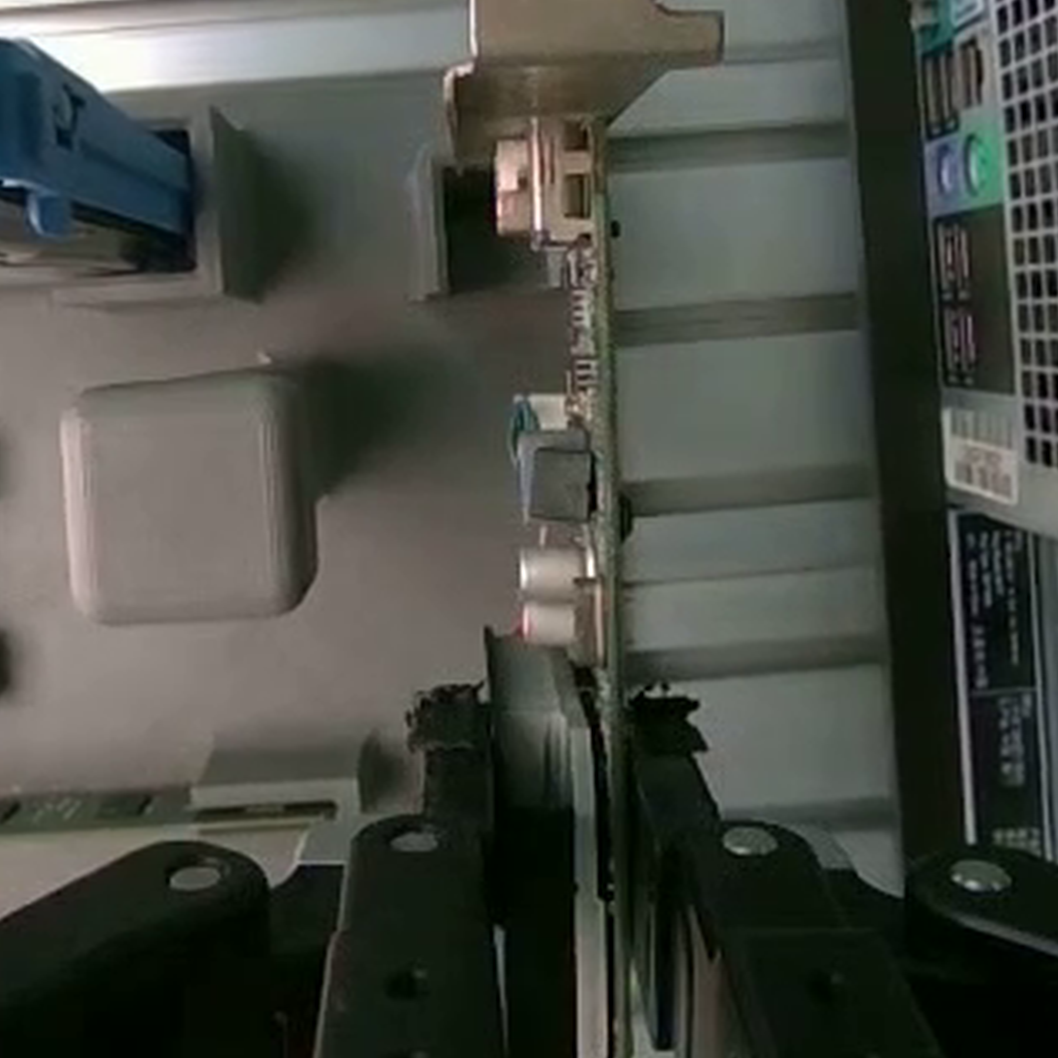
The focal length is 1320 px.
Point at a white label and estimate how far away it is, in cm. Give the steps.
Location: (976, 435)
Opposite edges: (981, 412), (981, 495)
Span in pixels = 495 - 412 = 83 px
Physical span: about 1.8 cm
Distance = focal length * physical span / span in pixels = 1320 * 1.8 / 83 = 28.6 cm
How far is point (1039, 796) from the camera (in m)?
0.29
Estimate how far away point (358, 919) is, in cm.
9.3
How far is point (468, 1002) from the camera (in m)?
0.08
